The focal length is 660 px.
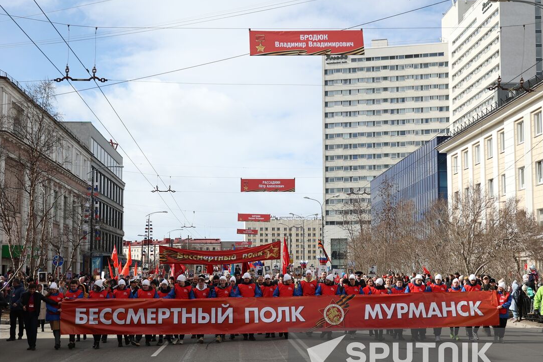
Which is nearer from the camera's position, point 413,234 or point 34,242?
point 34,242

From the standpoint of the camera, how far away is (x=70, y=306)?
16.5 meters

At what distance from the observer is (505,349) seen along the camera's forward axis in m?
14.9

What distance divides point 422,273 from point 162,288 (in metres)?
14.2

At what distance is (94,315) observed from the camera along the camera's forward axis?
16.5 metres

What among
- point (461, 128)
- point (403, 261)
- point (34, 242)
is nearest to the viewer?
point (34, 242)

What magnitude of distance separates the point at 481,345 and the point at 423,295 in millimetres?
1898

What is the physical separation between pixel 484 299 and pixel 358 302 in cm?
331

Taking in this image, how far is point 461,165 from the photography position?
60823mm

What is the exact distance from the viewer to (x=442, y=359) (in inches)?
518

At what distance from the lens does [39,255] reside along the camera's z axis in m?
36.5

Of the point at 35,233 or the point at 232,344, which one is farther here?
the point at 35,233

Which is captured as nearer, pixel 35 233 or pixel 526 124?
pixel 35 233

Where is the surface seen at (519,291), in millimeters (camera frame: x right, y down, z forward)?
(8572, 3836, 22735)

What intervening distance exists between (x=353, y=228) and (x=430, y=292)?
4783cm

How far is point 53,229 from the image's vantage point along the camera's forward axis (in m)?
62.7

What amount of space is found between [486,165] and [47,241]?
3473 cm

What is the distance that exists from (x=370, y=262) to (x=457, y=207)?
13803 mm

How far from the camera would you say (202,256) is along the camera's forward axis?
2416 centimetres

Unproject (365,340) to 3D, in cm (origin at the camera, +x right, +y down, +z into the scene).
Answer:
(239, 405, 1663)

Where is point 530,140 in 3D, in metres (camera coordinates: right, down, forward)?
(17.91, -2.81, 45.64)

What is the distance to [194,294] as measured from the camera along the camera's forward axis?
17.8 meters

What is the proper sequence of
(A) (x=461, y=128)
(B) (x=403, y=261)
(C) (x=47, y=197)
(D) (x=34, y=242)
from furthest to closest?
(A) (x=461, y=128) → (C) (x=47, y=197) → (B) (x=403, y=261) → (D) (x=34, y=242)
